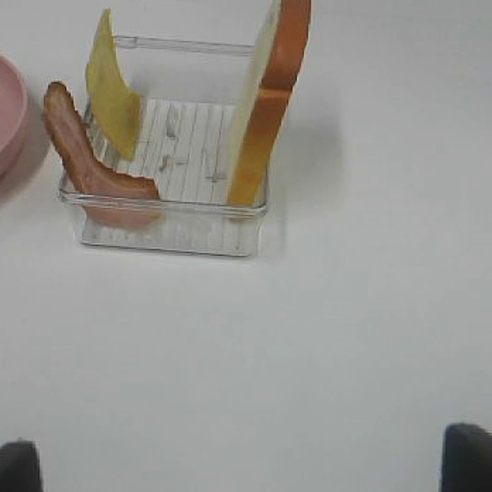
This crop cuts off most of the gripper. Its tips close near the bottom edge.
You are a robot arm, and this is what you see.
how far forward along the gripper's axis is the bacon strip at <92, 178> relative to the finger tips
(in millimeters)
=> roughly 359 mm
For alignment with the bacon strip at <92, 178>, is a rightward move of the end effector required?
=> no
